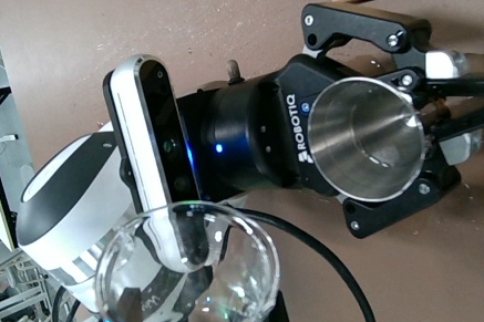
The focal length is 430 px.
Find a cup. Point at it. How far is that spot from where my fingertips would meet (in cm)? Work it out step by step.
Where the fingertips would meet: at (201, 312), depth: about 16.4 cm
Cup: at (188, 271), depth: about 16.8 cm
Forward = object depth - fingertip depth = 16.8 - 16.4 = 0.4 cm
Right of the fingertips: about -0.5 cm
Down from the fingertips: about -1.5 cm
Total distance = sqrt(forward^2 + right^2 + down^2) = sqrt(0.4^2 + (-0.5)^2 + (-1.5)^2) = 1.6 cm
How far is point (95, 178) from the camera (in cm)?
28.6
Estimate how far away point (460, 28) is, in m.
0.242
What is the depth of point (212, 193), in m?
0.263
